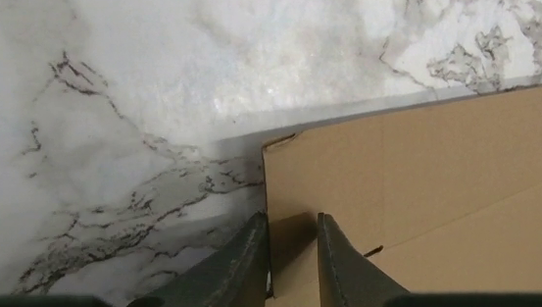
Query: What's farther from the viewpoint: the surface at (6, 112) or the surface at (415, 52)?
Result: the surface at (415, 52)
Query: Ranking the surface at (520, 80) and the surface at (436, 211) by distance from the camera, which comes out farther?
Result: the surface at (520, 80)
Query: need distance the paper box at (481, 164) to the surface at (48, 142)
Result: 19.7 centimetres
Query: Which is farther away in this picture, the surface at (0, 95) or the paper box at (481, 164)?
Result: the paper box at (481, 164)
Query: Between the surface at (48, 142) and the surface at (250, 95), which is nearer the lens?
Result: the surface at (48, 142)
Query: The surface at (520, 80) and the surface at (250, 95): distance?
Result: 18.0 centimetres
